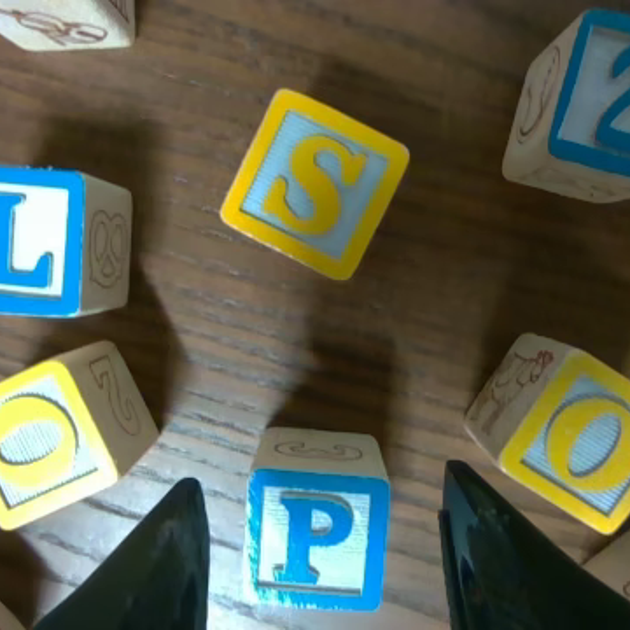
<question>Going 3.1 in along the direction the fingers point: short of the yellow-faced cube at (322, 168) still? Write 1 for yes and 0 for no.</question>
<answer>0</answer>
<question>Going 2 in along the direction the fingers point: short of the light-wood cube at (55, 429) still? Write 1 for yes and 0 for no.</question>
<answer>0</answer>
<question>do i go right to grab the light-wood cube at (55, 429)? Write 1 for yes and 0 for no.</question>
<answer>0</answer>
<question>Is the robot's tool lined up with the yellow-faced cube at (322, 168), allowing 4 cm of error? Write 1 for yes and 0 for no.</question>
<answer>0</answer>
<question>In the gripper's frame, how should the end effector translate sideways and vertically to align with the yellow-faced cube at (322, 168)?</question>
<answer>0.1 in right; 2.0 in up</answer>
